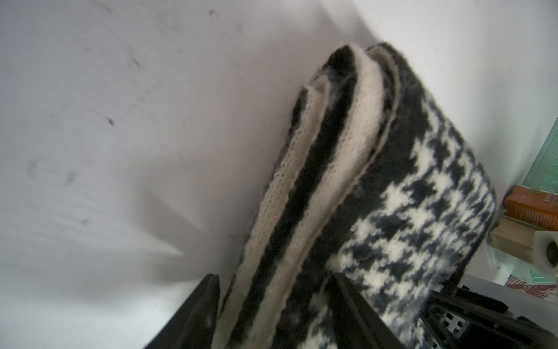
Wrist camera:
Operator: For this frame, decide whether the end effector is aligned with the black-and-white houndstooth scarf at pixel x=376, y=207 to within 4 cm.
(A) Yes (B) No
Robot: (B) No
